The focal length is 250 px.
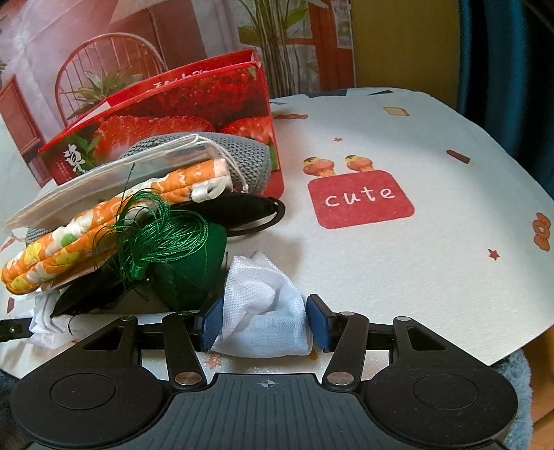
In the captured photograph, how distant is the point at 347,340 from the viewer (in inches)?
2.96

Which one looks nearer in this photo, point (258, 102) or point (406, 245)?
point (406, 245)

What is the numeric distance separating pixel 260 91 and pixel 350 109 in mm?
257

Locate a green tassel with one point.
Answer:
[155,238]

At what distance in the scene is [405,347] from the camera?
6.6cm

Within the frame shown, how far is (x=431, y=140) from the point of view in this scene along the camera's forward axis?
293 mm

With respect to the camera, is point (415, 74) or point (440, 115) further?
point (415, 74)

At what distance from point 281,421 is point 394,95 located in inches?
23.76

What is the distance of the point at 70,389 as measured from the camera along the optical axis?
41 millimetres

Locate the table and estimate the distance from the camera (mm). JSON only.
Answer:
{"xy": [398, 263], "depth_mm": 177}

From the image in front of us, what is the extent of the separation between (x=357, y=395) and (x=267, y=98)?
0.26 m

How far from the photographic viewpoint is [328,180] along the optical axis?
0.26m

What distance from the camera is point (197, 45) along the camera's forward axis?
0.51 meters

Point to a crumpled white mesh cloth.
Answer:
(264, 307)

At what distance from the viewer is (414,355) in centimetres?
6.0

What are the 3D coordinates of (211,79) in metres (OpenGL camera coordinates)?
(-0.052, 0.154, -0.209)

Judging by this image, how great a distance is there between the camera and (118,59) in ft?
1.65

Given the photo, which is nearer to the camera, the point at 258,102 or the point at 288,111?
the point at 258,102

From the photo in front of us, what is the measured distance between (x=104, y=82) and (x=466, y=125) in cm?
89.3

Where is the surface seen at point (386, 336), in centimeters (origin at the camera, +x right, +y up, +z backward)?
(4.4, -3.5, -8.3)
